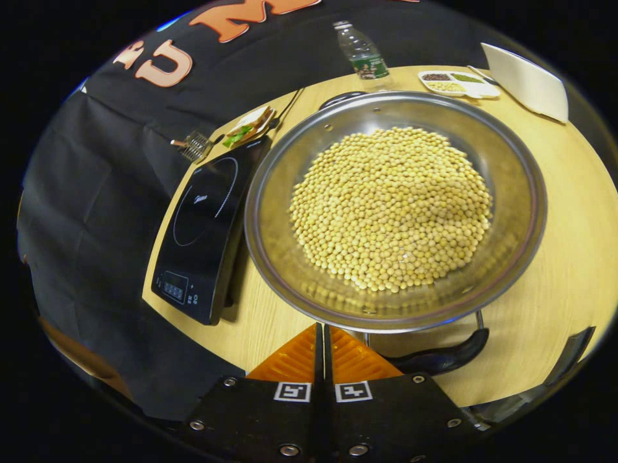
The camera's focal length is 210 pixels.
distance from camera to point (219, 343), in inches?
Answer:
Point (219, 343) sits about 10.1 in away.
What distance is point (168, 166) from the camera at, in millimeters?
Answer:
Point (168, 166) sits about 854 mm away.
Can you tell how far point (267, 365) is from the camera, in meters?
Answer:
0.086 m from the camera.
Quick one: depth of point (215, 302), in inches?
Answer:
Roughly 9.2 in.
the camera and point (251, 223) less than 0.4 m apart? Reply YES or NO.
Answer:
YES.
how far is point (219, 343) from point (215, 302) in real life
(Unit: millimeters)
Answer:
Approximately 94 mm.
